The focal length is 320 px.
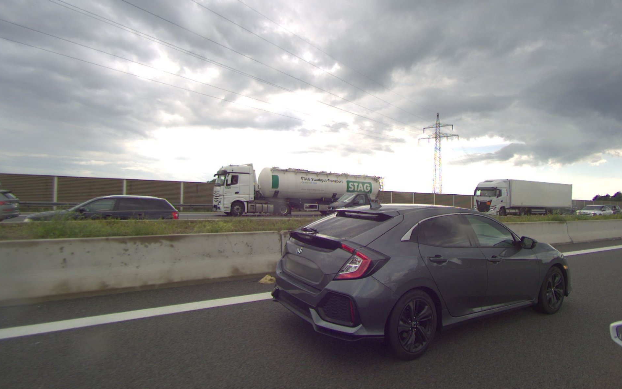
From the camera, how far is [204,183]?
111 feet

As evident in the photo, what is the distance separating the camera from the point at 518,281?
5.95 meters

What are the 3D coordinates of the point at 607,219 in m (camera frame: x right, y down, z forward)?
(13.44, 1.07, 14.52)

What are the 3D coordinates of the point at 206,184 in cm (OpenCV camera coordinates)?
(-1093, -101, 3402)

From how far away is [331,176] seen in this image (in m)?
28.8

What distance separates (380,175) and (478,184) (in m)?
12.3

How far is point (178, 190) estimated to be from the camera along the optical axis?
32511 mm

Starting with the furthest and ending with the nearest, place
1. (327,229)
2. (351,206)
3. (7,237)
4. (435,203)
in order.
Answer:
(435,203), (351,206), (7,237), (327,229)

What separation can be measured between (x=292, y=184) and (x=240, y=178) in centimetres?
454

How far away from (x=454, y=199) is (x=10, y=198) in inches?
2261

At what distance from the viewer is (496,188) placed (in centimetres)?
3572

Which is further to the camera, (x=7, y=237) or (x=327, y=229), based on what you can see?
(x=7, y=237)

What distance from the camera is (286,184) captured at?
26.5 m

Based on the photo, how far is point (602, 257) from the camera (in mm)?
8812

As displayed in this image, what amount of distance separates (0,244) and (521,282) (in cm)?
832

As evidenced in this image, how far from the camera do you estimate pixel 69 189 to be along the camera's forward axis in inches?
1092

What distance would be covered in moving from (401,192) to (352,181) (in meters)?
23.0

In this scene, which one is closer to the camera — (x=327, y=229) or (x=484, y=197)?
(x=327, y=229)

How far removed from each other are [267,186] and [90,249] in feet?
71.9

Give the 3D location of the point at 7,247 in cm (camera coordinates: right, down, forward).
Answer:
(-413, 69, 441)

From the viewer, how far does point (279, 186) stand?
26286 mm

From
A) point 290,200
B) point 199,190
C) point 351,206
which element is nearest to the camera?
point 351,206

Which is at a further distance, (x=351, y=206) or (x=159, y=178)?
(x=159, y=178)
